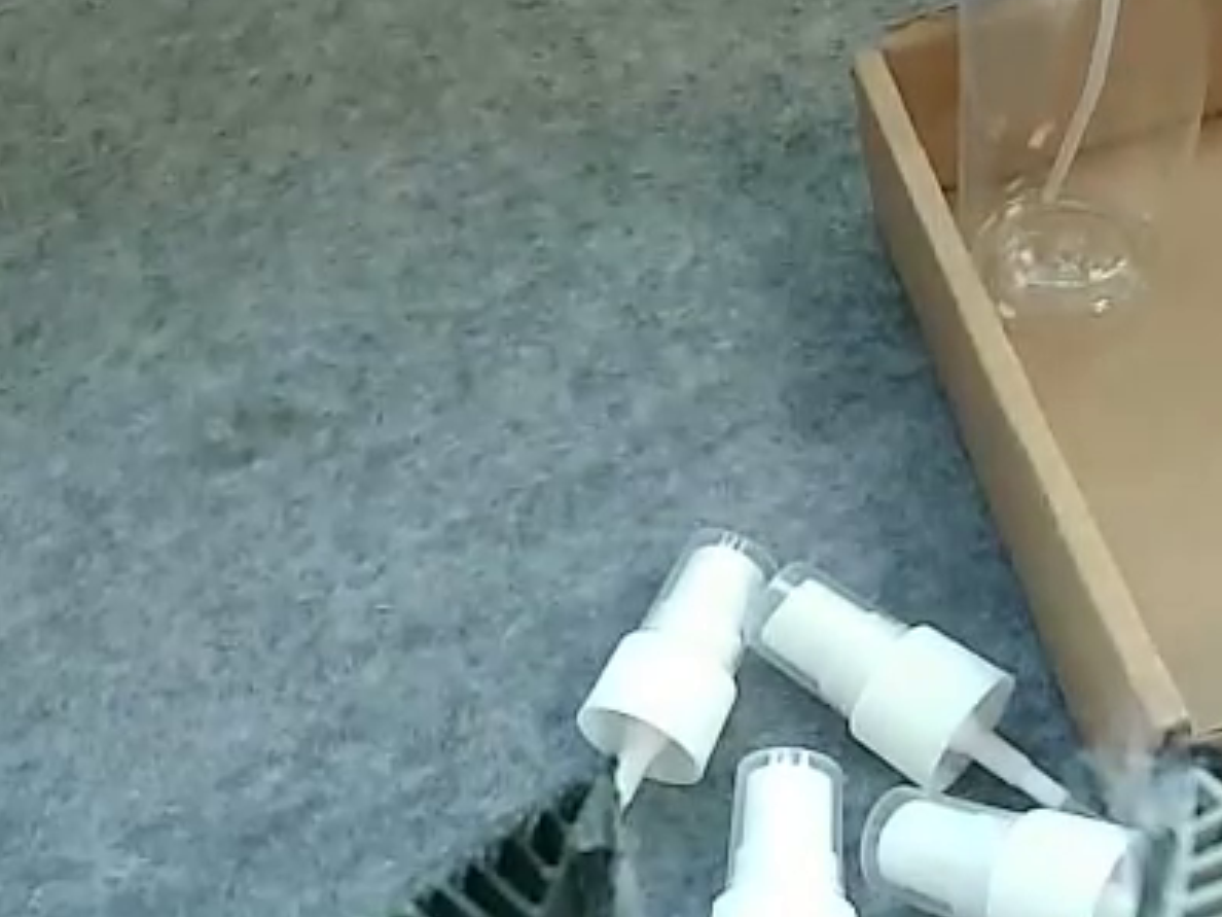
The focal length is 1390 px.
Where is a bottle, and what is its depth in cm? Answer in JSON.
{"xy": [1084, 57], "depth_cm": 22.2}
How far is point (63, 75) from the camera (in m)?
0.376
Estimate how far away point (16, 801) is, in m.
0.259
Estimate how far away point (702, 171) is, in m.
0.314
